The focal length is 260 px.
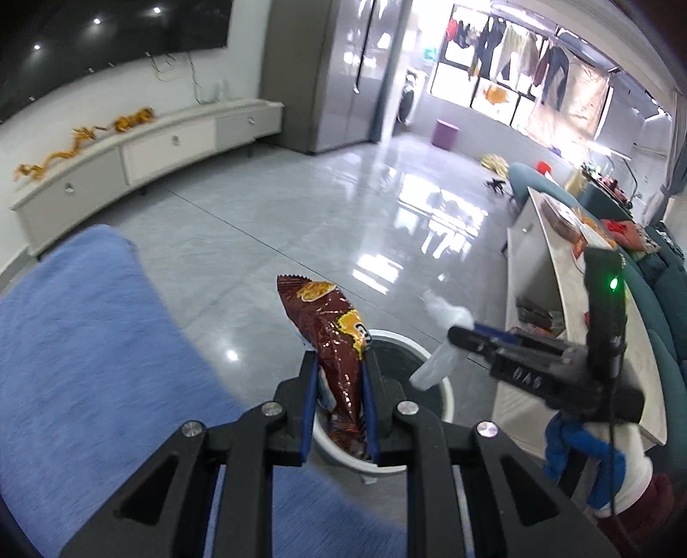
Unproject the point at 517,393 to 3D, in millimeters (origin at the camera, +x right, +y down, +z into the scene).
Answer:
(412, 242, 477)

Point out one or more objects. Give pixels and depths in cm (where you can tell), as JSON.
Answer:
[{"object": "blue carpet", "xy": [86, 343]}, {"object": "brown snack bag", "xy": [334, 339], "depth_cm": 12.0}, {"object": "low table", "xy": [558, 274], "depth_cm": 46.5}, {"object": "white TV cabinet", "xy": [142, 155], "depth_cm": 91.5}, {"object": "round white trash bin", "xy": [444, 386]}]

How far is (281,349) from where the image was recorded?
703 mm

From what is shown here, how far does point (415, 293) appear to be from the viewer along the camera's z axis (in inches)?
37.46

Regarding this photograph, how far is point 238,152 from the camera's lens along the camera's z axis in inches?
65.45

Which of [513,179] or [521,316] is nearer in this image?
[521,316]

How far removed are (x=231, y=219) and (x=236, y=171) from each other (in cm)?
57.3

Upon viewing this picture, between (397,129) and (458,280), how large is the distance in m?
2.561

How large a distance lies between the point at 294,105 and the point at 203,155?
744 millimetres

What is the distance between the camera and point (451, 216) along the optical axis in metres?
1.485

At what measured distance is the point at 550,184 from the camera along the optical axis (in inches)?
59.18

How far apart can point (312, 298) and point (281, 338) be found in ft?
2.028

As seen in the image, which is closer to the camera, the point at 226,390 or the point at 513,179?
the point at 226,390

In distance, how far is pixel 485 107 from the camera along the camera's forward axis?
252.7cm

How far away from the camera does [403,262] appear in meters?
1.064

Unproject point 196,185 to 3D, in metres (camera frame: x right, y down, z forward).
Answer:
(-0.814, -0.593, 1.260)

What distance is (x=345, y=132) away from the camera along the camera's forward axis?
6.093ft
